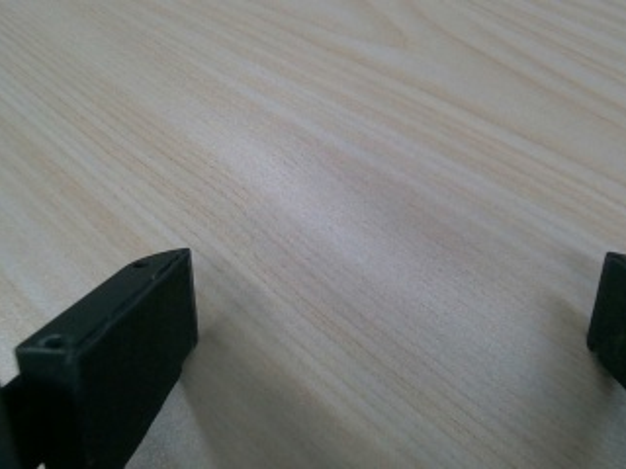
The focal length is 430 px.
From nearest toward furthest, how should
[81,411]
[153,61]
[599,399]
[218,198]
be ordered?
[81,411], [599,399], [218,198], [153,61]

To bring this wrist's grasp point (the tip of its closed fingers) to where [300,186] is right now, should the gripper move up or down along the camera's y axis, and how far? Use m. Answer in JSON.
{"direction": "up", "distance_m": 0.020}

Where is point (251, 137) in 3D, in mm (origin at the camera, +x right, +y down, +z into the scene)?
(-18, -29, 128)

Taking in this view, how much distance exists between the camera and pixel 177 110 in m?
0.14

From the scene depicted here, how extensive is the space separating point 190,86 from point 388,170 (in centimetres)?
7.0

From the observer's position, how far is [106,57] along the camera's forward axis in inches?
5.85

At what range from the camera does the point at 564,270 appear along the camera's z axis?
0.10m

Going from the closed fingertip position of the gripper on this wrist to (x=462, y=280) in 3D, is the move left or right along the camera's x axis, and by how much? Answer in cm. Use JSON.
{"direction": "right", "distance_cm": 1.8}

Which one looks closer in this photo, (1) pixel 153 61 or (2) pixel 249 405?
(2) pixel 249 405

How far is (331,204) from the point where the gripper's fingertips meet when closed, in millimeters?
20

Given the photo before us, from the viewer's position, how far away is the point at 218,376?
9.7 cm

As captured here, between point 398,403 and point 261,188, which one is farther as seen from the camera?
point 261,188

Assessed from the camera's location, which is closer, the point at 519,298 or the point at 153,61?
the point at 519,298

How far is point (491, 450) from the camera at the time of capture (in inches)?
3.34

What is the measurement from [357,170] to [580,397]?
77mm

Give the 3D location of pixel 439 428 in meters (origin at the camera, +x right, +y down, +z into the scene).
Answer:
(0.027, 0.041, 0.088)

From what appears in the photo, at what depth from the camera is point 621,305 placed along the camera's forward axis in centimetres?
7.3

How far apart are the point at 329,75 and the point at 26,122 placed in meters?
0.10

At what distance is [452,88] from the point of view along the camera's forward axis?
131 mm

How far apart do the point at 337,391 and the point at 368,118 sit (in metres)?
0.08

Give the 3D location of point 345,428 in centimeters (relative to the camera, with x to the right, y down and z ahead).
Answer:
(0.7, 4.1, 9.0)

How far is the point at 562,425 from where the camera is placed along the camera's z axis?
8.6 centimetres

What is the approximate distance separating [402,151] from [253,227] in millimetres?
48

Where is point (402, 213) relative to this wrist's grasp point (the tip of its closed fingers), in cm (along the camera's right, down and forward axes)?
(0.5, -1.2, 0.1)

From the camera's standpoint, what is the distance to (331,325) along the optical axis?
0.328 feet

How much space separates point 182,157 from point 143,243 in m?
0.03

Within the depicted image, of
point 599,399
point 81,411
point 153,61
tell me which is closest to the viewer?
point 81,411
